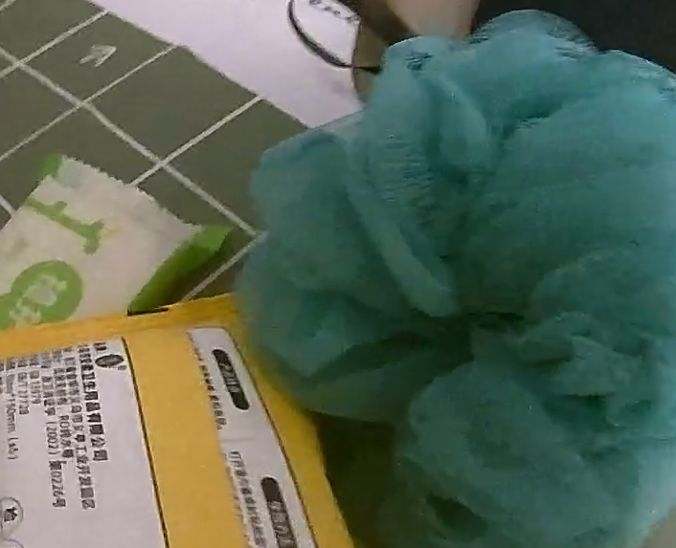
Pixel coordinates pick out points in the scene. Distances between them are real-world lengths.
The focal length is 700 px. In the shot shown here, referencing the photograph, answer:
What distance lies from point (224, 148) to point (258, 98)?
30 millimetres

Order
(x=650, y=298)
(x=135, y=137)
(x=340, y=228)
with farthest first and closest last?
(x=135, y=137) → (x=340, y=228) → (x=650, y=298)

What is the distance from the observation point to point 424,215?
0.433 ft

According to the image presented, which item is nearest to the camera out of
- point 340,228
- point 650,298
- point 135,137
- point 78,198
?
point 650,298

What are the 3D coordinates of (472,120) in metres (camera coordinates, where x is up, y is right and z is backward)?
(0.029, 0.026, -0.133)

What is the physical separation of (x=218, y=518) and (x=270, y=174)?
7.6cm

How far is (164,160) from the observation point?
0.244 m

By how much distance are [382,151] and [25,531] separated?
0.315ft

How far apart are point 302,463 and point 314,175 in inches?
2.34

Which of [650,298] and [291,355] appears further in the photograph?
[291,355]

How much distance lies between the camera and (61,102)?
10.25 inches

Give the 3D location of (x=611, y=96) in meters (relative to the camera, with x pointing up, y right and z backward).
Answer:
(0.036, 0.055, -0.131)

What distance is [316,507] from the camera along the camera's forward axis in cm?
13.0

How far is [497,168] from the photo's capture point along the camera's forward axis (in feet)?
0.420

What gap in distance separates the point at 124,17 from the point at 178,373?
0.210 metres

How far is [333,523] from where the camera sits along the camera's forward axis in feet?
0.422

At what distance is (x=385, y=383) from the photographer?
143 mm

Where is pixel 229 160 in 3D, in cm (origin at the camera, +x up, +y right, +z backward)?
(4.0, -3.6, -24.5)

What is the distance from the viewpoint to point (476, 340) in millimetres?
133

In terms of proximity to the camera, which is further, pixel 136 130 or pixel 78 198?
pixel 136 130

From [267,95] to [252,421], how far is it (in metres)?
0.158

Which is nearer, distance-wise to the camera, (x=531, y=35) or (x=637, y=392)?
(x=637, y=392)

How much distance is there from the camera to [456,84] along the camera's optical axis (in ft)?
0.465
